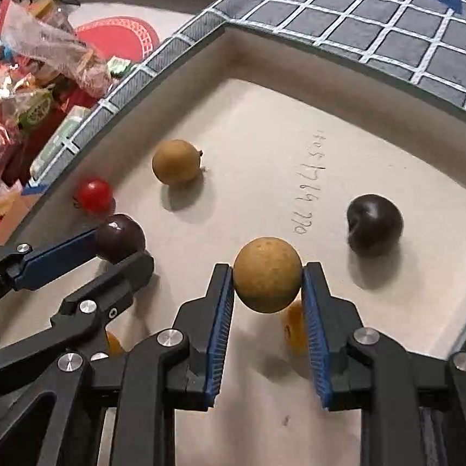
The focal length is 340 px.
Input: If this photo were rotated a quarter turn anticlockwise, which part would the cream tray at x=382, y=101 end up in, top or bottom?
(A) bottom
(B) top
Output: B
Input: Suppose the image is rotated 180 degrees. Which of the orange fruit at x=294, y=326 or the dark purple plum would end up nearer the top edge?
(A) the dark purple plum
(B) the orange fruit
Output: B
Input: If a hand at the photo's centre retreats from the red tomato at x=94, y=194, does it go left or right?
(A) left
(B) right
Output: B
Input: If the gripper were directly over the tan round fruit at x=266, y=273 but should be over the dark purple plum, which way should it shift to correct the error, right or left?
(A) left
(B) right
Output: A
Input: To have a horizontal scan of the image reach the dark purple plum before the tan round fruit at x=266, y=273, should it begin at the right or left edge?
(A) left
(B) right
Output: A
